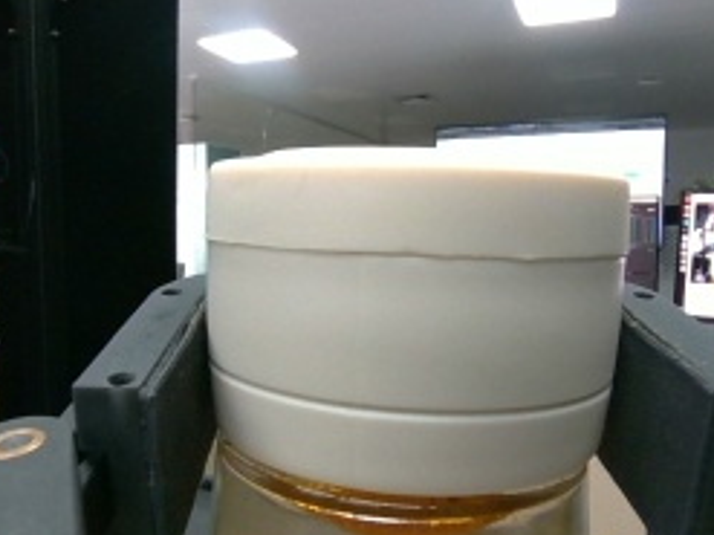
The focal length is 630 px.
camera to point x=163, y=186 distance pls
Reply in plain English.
52.3 in, roughly.
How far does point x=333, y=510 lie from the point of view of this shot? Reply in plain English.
About 2.9 in.
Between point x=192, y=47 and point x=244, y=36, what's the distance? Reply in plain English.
Roughly 21.6 in in a straight line.
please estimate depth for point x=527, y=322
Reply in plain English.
About 2.7 in.
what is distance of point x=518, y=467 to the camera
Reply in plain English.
Roughly 2.9 in.
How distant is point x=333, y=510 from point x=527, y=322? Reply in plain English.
That's roughly 1.2 in.
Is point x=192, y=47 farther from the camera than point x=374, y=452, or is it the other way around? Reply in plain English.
Point x=192, y=47 is the farther one.
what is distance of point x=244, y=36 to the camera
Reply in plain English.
Roughly 176.8 in.
